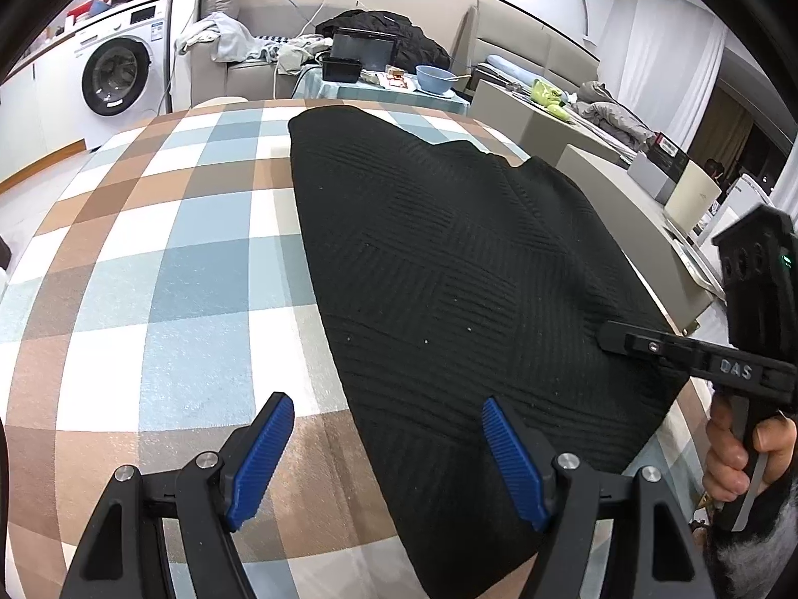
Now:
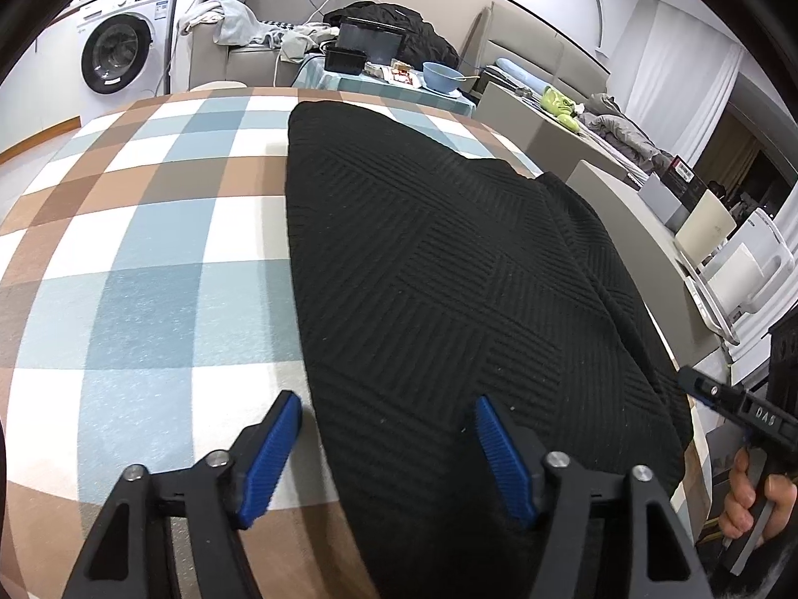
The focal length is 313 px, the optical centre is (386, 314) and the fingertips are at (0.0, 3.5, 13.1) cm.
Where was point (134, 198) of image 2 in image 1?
[177, 194]
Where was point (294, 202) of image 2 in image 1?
[302, 193]
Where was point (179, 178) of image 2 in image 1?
[212, 178]
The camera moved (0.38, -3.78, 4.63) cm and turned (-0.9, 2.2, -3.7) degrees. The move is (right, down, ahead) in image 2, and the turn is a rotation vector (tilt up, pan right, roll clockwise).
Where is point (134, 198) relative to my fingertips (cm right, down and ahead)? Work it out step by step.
Same point in image 1: (177, 194)
Lens distortion: too large to triangulate
Depth by eye ≈ 18.9 cm
Right of the camera ≈ -21.6 cm
Down from the camera ≈ -10.0 cm
Offset = (right, down, depth) - fingertips = (-21.6, -10.0, 18.9) - (0.0, 3.5, 13.1) = (-21.6, -13.5, 5.8) cm
Would the fingertips close on that exact spot? no
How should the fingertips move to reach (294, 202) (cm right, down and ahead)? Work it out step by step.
Same point in image 1: (302, 193)
Lens distortion: too large to triangulate
Depth by eye ≈ 17.3 cm
Right of the camera ≈ -5.5 cm
Down from the camera ≈ -6.7 cm
Offset = (right, down, depth) - fingertips = (-5.5, -6.7, 17.3) - (0.0, 3.5, 13.1) = (-5.5, -10.2, 4.2) cm
Would the fingertips close on that exact spot? no
